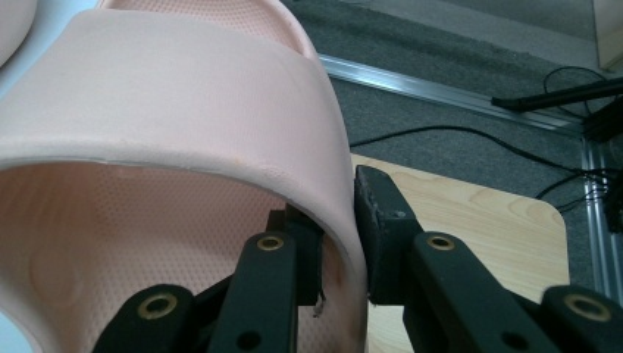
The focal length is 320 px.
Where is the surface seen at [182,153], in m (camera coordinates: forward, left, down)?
(0.060, 0.024, -0.004)

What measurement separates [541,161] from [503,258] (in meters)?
1.052

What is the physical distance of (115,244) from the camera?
130 millimetres

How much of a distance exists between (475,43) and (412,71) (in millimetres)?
341

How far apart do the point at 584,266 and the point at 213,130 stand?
134.0 centimetres

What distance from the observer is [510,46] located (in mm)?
1340

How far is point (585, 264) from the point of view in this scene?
1.019 metres

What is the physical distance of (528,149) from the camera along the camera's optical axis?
1161 mm

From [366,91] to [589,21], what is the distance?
1.147m

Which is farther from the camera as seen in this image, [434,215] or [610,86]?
[610,86]

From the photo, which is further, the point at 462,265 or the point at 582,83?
the point at 582,83

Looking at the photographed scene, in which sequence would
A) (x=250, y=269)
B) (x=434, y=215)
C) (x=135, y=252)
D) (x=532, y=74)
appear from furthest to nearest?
(x=532, y=74) > (x=434, y=215) > (x=135, y=252) > (x=250, y=269)

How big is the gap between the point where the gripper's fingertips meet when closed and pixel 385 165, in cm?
24.7

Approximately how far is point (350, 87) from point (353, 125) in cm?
16.2

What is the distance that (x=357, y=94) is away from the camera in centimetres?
118.7

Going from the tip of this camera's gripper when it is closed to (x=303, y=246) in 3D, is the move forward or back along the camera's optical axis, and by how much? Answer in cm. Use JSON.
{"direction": "back", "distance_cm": 3.7}

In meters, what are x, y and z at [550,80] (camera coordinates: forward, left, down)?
(1.292, -0.977, -0.391)

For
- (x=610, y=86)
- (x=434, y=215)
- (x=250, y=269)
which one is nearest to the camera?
(x=250, y=269)

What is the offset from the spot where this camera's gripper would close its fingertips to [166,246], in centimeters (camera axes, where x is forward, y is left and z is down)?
(2.0, 6.9, 2.3)

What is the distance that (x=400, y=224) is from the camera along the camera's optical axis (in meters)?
0.074

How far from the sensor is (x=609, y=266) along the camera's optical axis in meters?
1.018

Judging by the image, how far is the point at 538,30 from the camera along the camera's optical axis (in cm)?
139.1

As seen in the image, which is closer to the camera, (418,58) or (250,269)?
(250,269)

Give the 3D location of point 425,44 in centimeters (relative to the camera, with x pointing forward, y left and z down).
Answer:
(130.1, -46.9, -53.7)

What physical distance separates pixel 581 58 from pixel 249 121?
1.798m

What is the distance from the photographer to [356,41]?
1276mm

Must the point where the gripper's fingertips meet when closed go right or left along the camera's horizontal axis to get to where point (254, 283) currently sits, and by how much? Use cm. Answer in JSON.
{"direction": "left", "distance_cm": 1.9}
